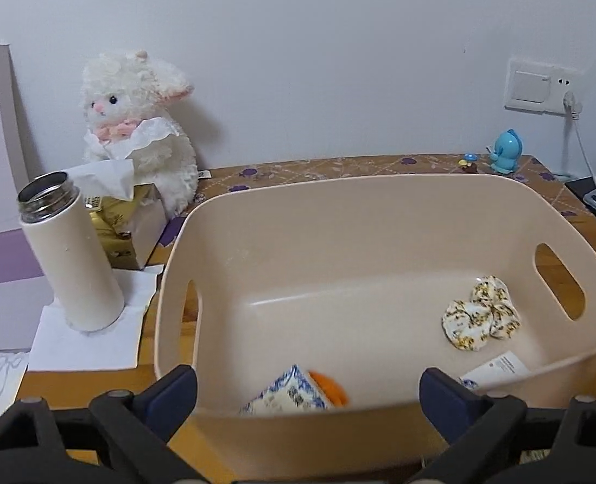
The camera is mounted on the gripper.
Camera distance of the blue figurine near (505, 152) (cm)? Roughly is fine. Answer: 56
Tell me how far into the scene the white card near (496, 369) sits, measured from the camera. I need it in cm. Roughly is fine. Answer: 29
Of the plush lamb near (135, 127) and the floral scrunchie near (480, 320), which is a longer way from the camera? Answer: plush lamb
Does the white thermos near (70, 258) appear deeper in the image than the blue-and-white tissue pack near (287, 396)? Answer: Yes
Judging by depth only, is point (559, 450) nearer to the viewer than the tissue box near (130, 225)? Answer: Yes
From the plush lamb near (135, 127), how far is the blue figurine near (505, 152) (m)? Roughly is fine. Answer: 0.53
